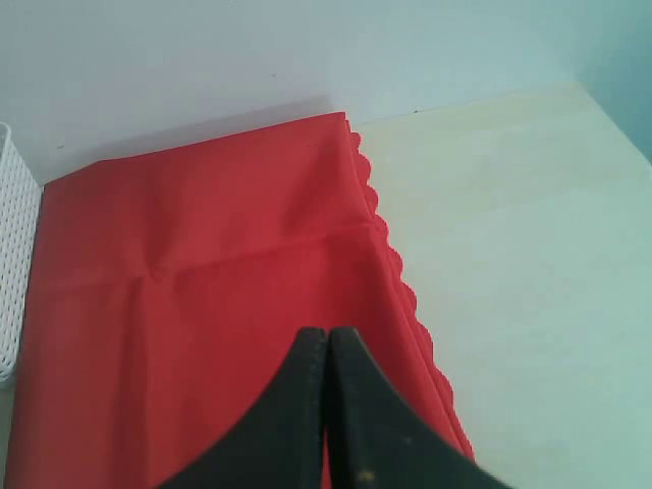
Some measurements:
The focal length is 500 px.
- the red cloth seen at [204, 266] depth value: 42.8 centimeters
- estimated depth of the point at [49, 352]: 38.3 centimeters
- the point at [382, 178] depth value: 49.5 centimeters
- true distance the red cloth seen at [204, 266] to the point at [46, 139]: 20.2 centimeters
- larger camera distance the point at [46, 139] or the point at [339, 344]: the point at [46, 139]
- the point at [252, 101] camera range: 49.3 centimeters
